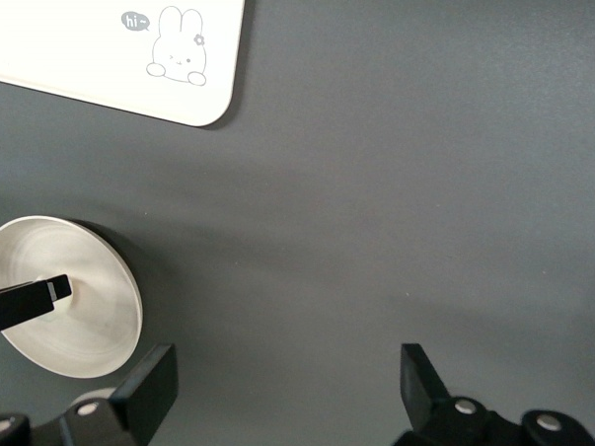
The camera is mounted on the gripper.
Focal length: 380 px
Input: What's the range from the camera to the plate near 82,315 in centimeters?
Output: about 45.4 cm
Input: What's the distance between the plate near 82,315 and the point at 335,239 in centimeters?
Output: about 31.6 cm
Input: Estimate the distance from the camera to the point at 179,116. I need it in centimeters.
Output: about 36.6 cm
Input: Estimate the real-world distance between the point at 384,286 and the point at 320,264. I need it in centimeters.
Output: about 6.7 cm
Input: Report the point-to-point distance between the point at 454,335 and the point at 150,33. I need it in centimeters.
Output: about 41.1 cm
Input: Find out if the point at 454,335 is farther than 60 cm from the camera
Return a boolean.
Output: false
